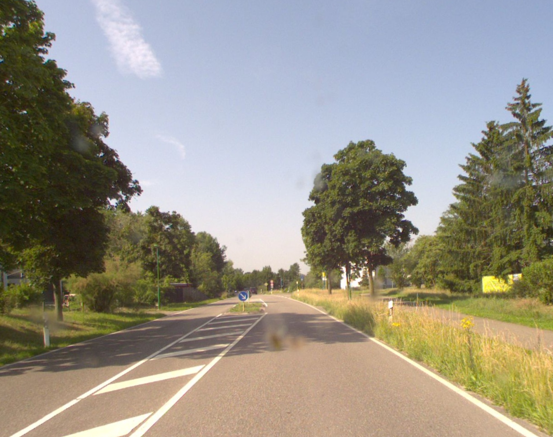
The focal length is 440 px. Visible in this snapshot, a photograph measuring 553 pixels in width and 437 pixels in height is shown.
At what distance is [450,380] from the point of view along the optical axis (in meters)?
6.79

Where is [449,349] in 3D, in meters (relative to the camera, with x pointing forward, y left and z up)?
(7.65, -3.15, -2.34)

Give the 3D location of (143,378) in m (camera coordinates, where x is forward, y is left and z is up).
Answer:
(7.48, 2.31, -2.76)

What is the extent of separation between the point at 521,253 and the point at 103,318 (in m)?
33.3

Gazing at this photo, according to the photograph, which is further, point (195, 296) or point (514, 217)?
point (195, 296)

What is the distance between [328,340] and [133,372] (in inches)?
239

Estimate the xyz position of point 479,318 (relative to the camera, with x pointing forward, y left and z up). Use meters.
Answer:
(17.19, -8.22, -3.97)

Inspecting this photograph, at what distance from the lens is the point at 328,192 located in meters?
25.8

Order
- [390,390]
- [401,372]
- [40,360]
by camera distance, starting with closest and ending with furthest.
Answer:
[390,390]
[401,372]
[40,360]

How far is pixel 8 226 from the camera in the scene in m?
12.0

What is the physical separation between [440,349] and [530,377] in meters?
2.21

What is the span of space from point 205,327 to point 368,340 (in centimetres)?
772

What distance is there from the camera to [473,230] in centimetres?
3643

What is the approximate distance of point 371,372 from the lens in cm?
757

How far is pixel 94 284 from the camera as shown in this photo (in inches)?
971

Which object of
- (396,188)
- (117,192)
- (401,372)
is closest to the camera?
(401,372)

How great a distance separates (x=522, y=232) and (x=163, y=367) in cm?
3395

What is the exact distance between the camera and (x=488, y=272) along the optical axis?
36.5 m

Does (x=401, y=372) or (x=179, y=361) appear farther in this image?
(x=179, y=361)

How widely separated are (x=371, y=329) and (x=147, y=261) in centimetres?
2829

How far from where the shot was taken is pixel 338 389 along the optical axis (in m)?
6.38

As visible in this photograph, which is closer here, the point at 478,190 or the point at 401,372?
the point at 401,372

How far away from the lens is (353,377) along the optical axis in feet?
23.6
